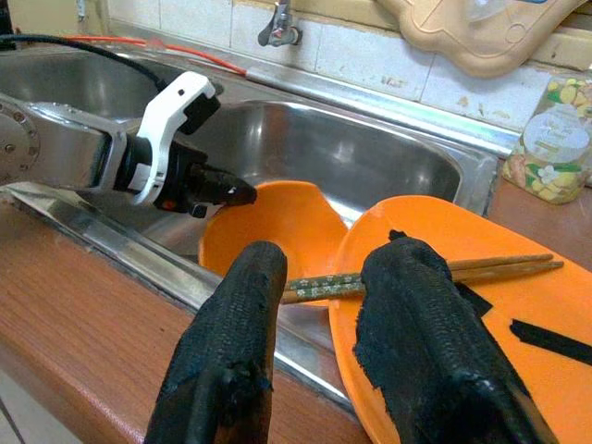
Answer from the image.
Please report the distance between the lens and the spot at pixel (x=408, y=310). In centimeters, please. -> 7.2
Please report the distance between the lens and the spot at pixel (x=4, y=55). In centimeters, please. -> 60.4
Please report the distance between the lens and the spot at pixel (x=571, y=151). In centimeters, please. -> 38.7
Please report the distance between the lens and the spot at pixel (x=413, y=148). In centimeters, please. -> 50.8
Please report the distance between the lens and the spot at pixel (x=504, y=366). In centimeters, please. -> 5.9
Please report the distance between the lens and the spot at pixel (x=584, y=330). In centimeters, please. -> 23.7
